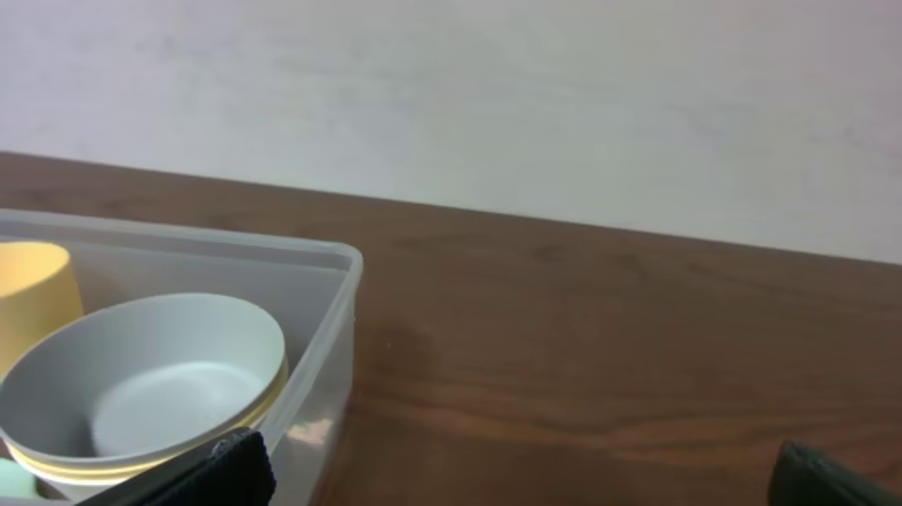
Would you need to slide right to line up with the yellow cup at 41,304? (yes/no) No.
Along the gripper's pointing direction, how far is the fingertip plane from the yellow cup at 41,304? Roughly 160 mm ahead of the tips.
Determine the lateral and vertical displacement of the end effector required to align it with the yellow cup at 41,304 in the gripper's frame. You'd move 238 mm to the left and 45 mm down.
